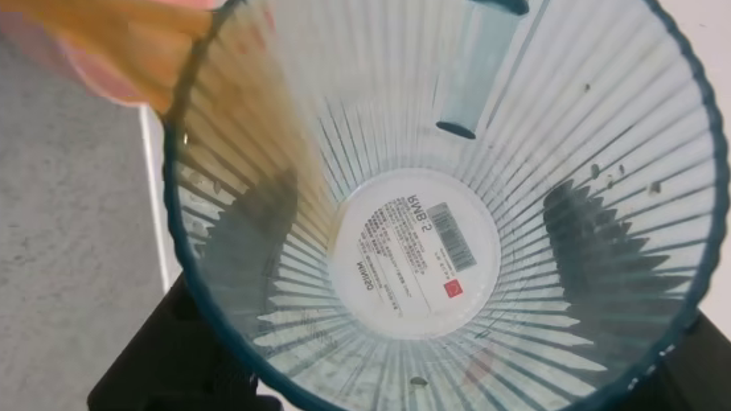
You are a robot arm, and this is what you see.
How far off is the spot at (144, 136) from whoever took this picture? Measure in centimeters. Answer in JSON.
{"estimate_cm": 39.9}
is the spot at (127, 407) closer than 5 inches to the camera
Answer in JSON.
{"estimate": true}
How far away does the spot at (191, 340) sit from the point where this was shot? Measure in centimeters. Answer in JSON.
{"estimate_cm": 7.7}
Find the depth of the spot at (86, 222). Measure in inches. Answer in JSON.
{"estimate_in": 13.8}
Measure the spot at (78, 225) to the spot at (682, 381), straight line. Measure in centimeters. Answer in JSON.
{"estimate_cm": 39.1}
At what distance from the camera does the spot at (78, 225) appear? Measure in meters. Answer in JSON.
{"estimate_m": 0.342}
